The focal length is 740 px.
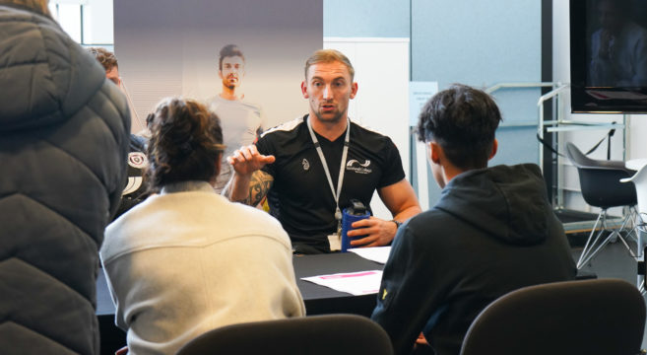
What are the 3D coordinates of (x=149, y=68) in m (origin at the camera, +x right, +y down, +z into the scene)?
(-0.83, -0.52, 3.51)

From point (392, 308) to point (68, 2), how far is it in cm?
618

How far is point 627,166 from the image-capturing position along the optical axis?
3742 mm

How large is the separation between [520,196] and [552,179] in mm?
5751

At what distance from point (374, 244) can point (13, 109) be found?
169cm

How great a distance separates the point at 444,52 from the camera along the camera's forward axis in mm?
6559

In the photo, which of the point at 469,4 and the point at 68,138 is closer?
the point at 68,138

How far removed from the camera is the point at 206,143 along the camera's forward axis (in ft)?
5.37

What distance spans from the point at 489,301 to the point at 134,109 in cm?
236

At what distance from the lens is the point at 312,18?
375cm

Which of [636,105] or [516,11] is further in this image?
[516,11]

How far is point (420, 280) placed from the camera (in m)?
1.62

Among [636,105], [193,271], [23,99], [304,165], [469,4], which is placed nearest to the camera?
[23,99]

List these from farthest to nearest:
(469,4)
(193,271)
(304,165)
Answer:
1. (469,4)
2. (304,165)
3. (193,271)

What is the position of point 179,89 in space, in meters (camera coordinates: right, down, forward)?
(-0.69, -0.43, 3.56)

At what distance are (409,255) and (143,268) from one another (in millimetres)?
570

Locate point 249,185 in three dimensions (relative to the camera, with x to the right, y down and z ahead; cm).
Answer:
(-28, 3, 282)

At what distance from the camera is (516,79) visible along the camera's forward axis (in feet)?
22.7

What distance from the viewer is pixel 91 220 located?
4.04 ft

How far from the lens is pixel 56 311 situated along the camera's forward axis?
3.88 ft

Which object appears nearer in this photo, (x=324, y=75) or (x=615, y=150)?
(x=324, y=75)

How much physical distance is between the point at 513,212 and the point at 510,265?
116 millimetres

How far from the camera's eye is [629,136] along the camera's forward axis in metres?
6.70
